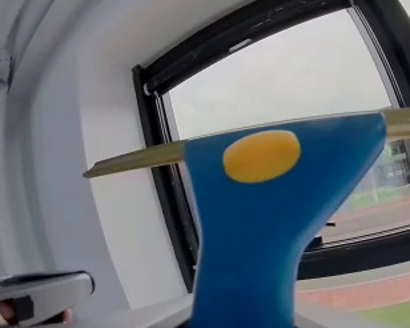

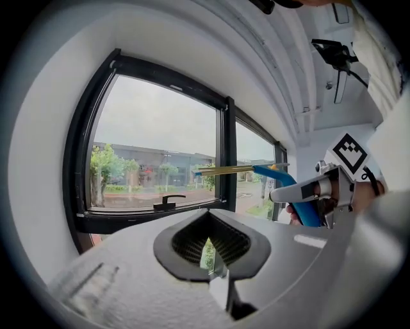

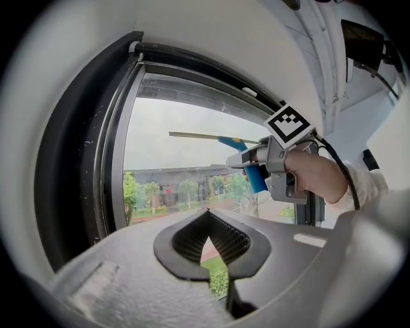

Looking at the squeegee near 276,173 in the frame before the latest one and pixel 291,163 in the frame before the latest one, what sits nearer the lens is the squeegee near 276,173 in the frame before the latest one.
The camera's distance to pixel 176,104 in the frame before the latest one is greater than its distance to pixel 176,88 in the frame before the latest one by 10 centimeters.
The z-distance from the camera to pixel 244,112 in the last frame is 41 centimeters.
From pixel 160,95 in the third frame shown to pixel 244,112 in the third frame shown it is 36 centimeters.
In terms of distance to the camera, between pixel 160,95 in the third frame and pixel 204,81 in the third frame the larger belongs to pixel 204,81 in the third frame.
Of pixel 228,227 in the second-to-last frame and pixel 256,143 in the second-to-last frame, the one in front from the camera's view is pixel 228,227 in the second-to-last frame.
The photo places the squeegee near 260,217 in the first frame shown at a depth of 7 centimeters.
